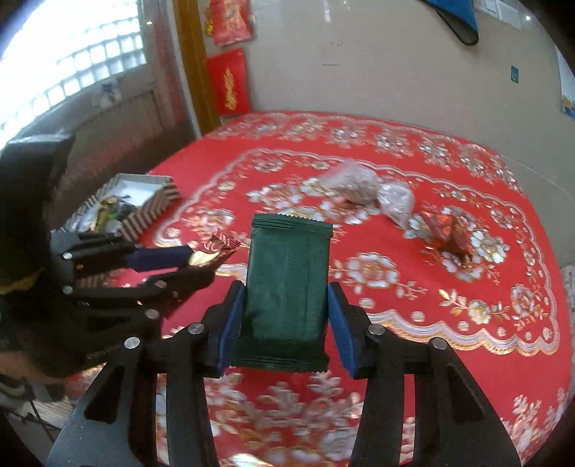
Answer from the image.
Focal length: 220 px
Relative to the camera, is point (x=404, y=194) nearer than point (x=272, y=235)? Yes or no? no
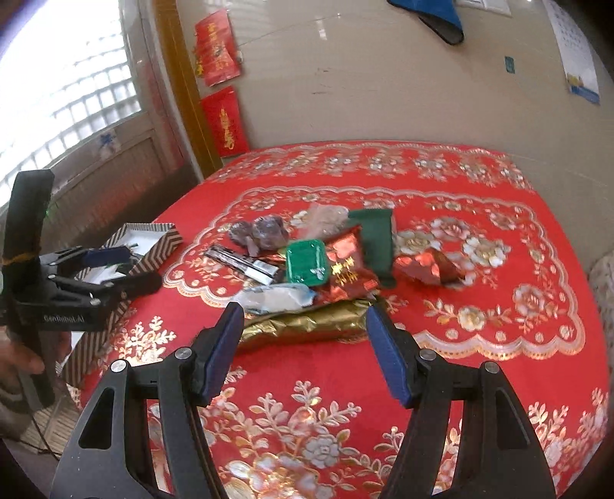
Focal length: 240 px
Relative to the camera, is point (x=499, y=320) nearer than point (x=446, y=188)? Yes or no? yes
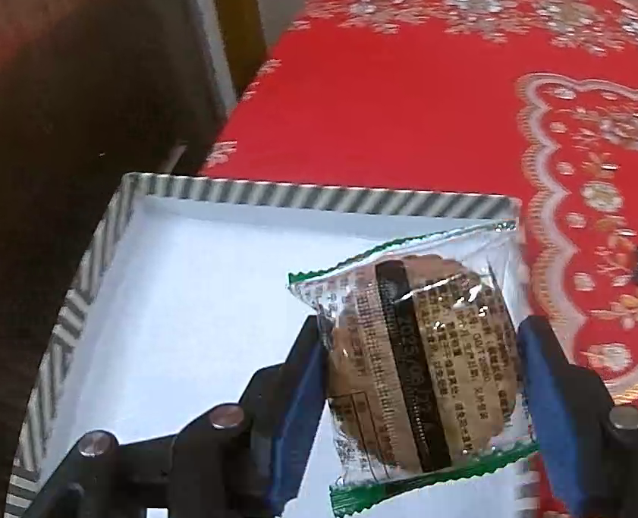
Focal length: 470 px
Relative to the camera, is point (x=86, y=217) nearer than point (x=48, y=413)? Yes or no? no
